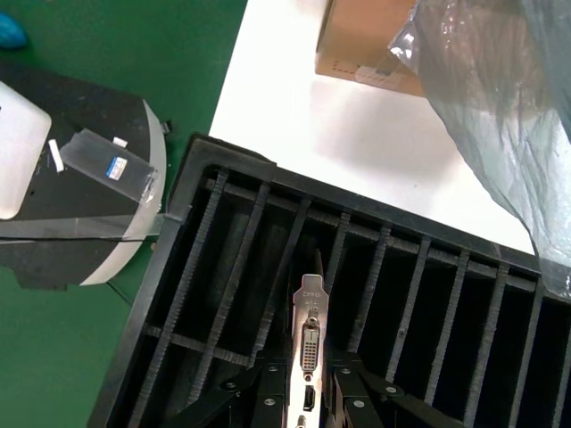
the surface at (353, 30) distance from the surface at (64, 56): 118.8 cm
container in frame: yes
